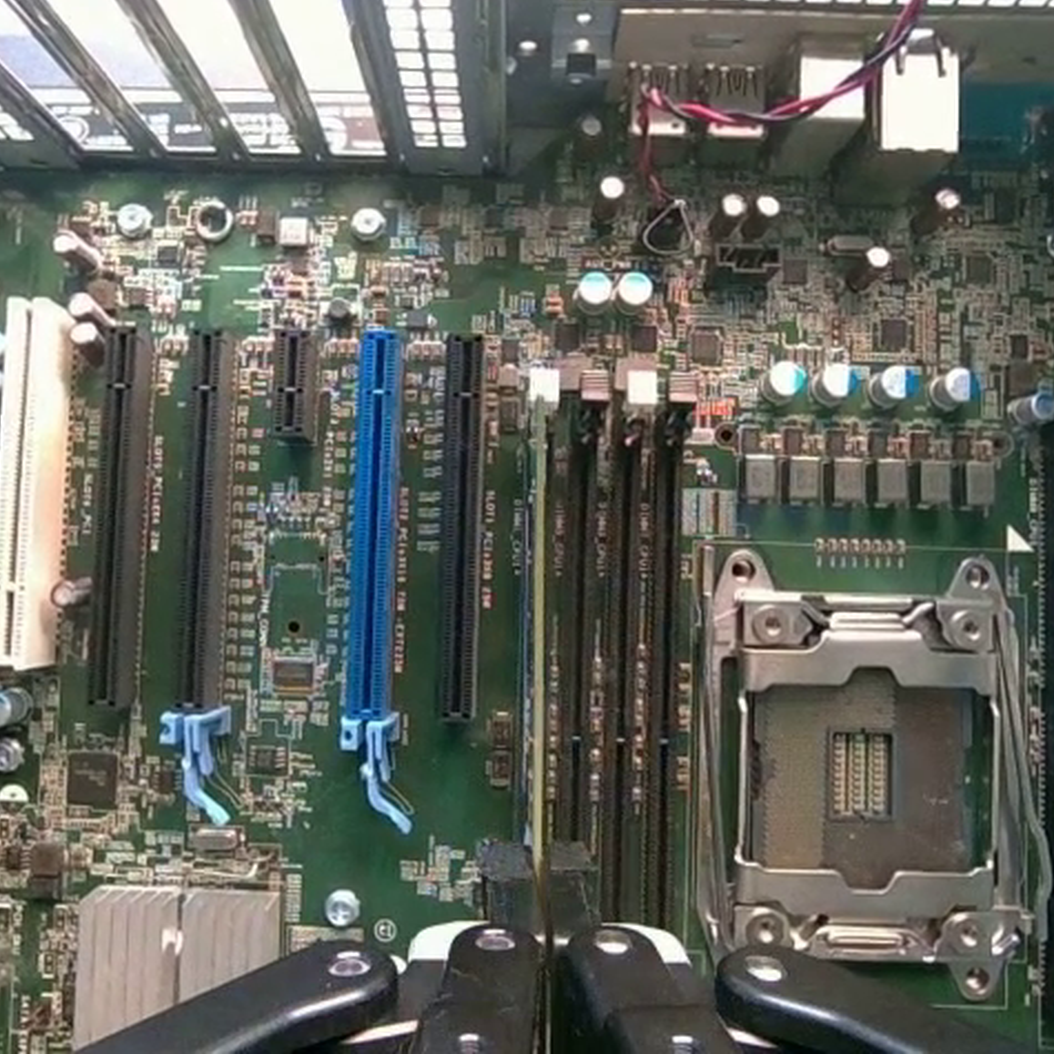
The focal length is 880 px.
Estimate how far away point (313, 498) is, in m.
0.212
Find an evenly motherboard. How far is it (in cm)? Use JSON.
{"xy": [440, 500], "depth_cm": 21.1}
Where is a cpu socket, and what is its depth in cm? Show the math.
Location: (868, 844)
Opposite edges: (864, 960), (868, 594)
Size in pixels = √((868 − 864)² + (960 − 594)²) = 366 px
Real size ≈ 8.4 cm
Depth = focal length × real size / size in pixels = 880 × 8.4 / 366 = 20.2 cm
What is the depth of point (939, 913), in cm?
19.9
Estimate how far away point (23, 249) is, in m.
0.216
